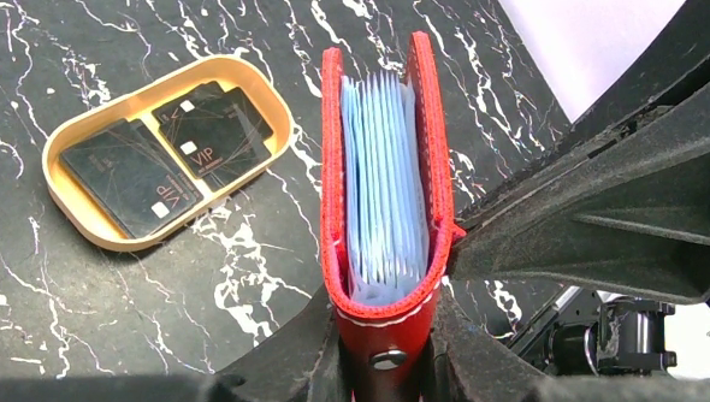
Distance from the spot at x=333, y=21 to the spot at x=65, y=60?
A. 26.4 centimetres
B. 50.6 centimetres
A.
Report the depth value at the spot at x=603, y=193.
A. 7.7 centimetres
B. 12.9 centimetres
B.
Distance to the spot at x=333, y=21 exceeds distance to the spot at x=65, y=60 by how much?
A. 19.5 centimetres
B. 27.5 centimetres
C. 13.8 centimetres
C.
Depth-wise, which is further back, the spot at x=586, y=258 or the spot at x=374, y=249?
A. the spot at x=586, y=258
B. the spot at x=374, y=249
A.
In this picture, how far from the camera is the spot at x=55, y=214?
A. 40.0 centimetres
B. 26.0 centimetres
A.
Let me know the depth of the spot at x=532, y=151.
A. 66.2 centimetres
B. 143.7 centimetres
A.
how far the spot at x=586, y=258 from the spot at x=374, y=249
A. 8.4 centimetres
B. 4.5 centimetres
A.
